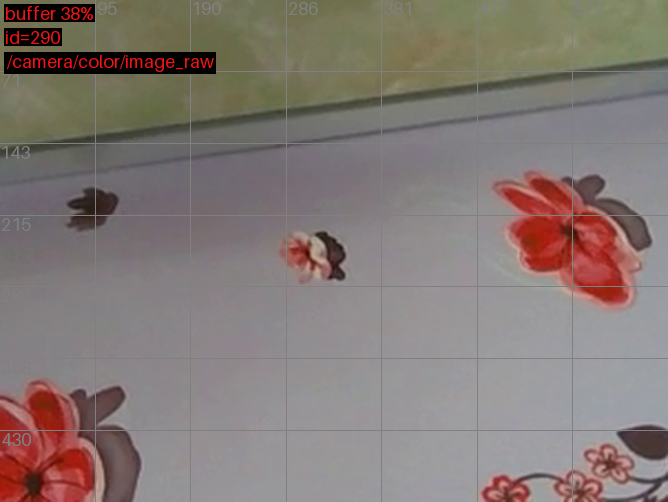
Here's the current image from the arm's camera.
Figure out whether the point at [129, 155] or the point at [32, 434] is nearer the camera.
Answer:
The point at [32, 434].
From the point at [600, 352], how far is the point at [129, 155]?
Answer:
0.306m.
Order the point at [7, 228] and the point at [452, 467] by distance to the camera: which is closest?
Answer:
The point at [452, 467].
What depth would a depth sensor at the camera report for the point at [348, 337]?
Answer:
0.466m.
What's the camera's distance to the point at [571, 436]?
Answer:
0.424m.
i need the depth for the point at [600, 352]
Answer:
0.464m.
